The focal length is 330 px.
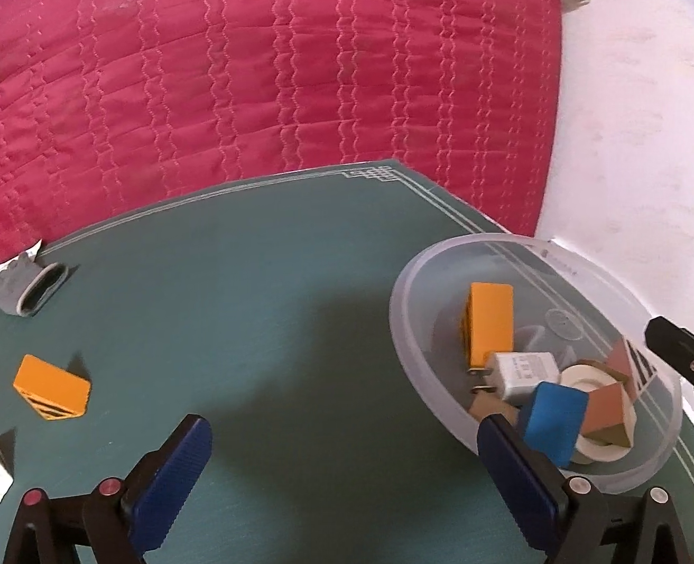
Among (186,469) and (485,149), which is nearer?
(186,469)

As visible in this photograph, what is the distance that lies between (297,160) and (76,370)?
17.50 inches

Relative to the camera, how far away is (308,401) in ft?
0.57

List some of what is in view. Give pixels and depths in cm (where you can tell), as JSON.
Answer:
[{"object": "table", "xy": [265, 321], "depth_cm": 23.0}, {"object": "white charger", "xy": [521, 373], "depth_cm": 15.9}, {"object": "blue block", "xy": [553, 421], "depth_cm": 11.5}, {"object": "orange block", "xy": [51, 387]}, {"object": "red quilted bed", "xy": [239, 67], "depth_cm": 39.6}, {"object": "clear plastic bowl", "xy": [413, 289]}]

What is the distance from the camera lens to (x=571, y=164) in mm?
674

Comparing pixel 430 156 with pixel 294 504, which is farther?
pixel 430 156

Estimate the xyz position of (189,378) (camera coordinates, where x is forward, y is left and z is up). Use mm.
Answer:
(187, 102, -60)

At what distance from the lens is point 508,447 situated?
77mm

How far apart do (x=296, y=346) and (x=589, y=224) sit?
841 mm

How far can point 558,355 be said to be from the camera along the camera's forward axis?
19.2 cm

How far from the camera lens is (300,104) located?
0.47 m

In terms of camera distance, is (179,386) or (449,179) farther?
(449,179)

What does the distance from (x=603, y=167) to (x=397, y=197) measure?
0.62m

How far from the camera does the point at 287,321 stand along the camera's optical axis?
0.753 ft

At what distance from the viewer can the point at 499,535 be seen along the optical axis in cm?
10.7

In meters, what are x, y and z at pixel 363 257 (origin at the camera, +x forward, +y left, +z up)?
(0.295, -0.015, 0.022)

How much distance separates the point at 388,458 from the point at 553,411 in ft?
0.28

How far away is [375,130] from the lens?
0.53 m
